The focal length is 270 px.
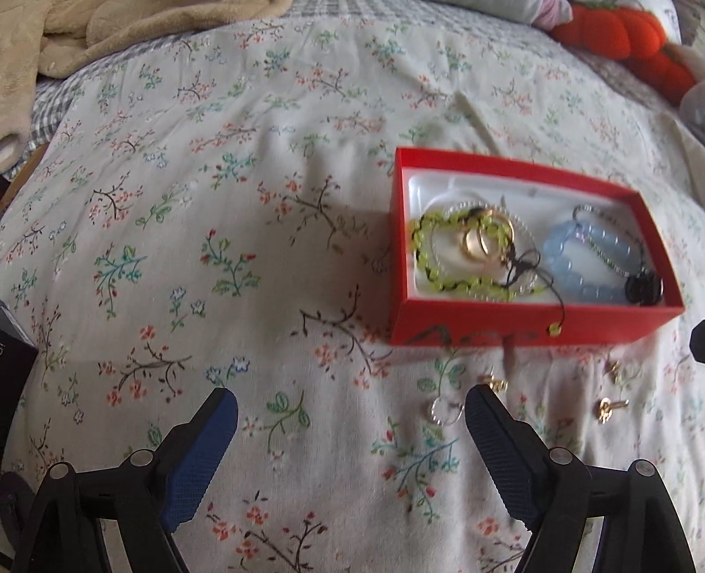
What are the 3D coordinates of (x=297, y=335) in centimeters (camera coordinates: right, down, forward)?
(-2.9, 2.0, 16.6)

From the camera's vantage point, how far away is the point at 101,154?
0.25 meters

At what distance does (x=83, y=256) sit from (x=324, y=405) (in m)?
0.21

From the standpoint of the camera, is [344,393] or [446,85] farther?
[446,85]

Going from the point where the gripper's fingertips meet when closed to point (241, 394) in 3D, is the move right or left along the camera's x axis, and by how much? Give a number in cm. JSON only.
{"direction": "left", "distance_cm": 5.6}

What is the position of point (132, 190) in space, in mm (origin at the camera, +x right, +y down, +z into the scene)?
(-180, -87, 209)

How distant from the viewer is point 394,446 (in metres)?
0.15

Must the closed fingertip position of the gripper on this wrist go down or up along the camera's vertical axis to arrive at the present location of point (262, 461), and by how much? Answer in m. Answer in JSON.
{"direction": "down", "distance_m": 0.046}

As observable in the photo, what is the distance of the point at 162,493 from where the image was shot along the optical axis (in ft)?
0.19

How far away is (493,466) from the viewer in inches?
3.34

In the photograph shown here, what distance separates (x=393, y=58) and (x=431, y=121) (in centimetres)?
11.2

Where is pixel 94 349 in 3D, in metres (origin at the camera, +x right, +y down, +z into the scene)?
(-0.162, 0.033, 0.154)

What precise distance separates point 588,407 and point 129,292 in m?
0.29

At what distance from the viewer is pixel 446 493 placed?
0.14 m

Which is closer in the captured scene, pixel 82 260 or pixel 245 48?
pixel 82 260

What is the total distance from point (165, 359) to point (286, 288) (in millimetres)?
80

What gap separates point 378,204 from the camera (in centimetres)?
21.0

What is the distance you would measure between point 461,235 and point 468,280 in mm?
25

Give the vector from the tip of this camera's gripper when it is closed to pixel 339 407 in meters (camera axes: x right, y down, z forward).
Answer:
(-0.007, 0.020, 0.023)

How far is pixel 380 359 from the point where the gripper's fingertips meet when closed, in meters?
0.04

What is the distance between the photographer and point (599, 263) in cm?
14.9

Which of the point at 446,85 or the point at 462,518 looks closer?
the point at 462,518

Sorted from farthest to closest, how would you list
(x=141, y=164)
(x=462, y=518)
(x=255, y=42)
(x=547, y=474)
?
(x=255, y=42) → (x=141, y=164) → (x=462, y=518) → (x=547, y=474)

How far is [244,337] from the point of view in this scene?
6.48 inches

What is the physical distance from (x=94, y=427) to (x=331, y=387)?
146 millimetres

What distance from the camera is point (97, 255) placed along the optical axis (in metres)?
0.18

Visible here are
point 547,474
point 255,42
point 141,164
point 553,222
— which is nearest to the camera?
point 547,474
